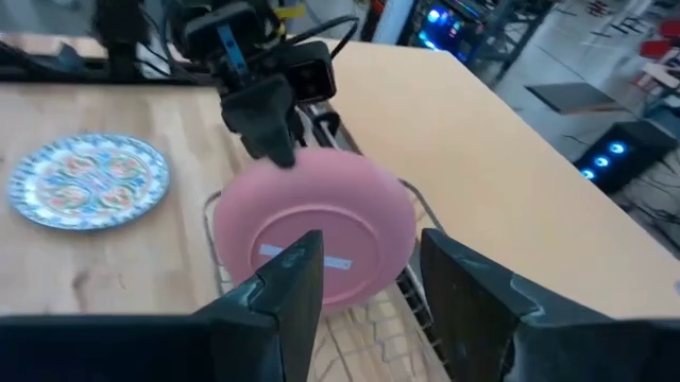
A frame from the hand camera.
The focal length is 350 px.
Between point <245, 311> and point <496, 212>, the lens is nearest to point <245, 311>.
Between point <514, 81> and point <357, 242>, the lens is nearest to point <357, 242>.
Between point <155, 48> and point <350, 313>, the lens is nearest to point <350, 313>.
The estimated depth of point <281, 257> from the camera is 3.3in.
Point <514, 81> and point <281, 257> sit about 157.4in from each other.
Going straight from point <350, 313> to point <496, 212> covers 18.3in.
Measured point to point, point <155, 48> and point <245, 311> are 34.4in apart.
